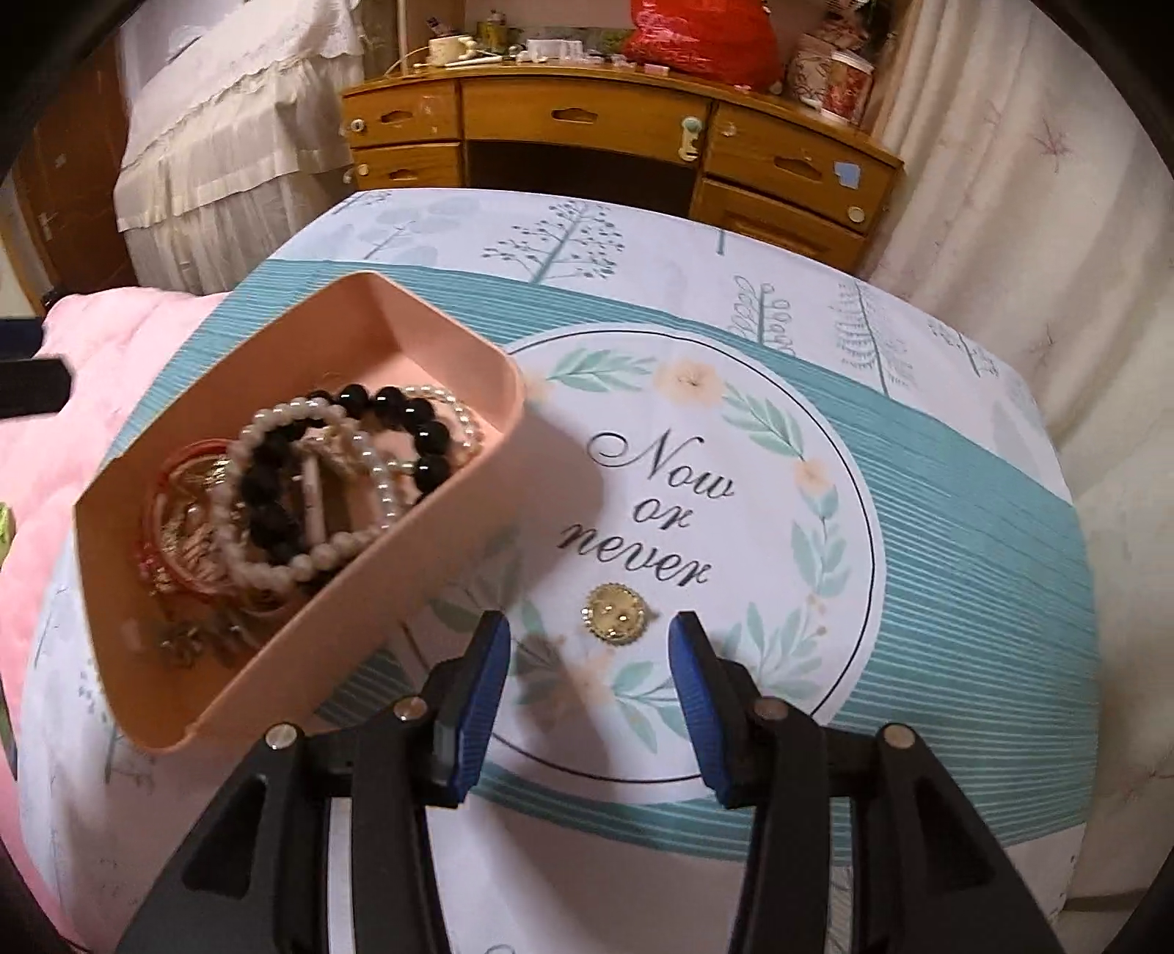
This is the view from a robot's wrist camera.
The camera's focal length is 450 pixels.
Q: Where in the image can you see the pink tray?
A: (412, 316)
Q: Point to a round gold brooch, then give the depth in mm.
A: (617, 615), 140 millimetres
